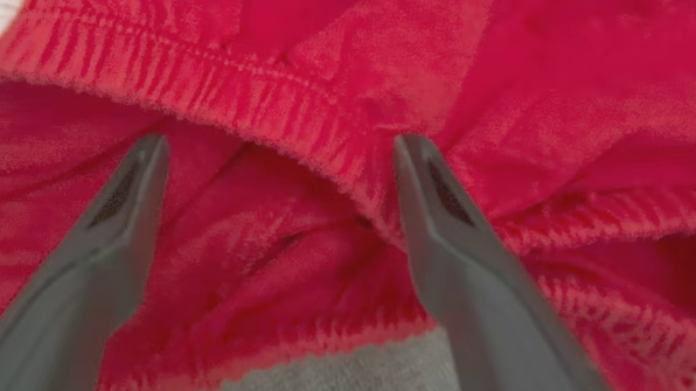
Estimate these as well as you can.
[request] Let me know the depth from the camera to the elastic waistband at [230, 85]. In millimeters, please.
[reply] About 90 mm.
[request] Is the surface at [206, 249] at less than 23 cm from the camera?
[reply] Yes.
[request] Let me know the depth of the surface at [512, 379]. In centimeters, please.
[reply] About 7.0 cm.
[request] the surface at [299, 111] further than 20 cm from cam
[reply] No.
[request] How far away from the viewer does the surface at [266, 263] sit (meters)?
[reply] About 0.115 m.
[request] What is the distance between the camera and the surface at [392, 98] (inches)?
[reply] About 4.2 in.
